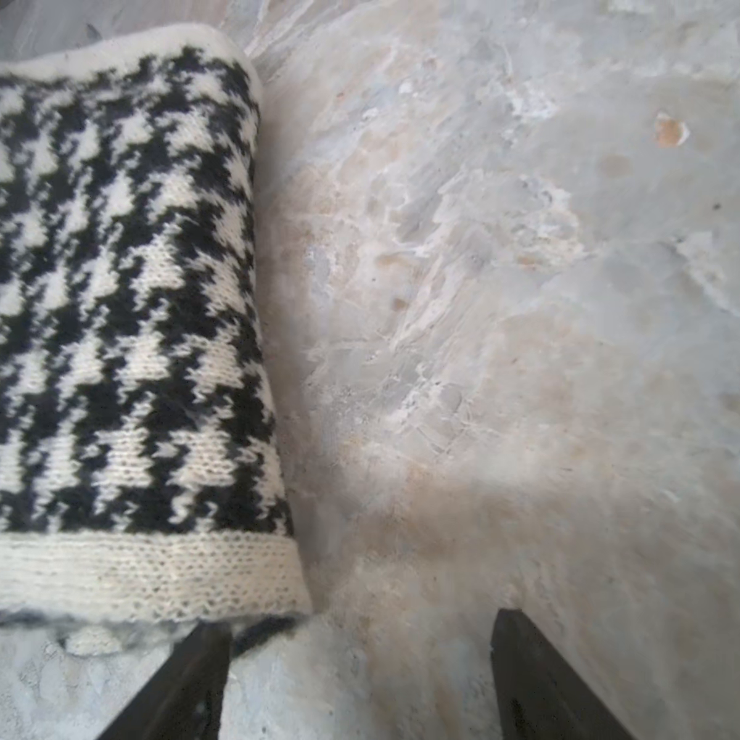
In the wrist camera view, aligning the jaws with the black-and-white houndstooth scarf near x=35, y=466 takes a move of 10.0 centimeters to the left and 1.2 centimeters up.
Along where the gripper points, the separation between its tips and the black-and-white houndstooth scarf is 3.9 centimeters.
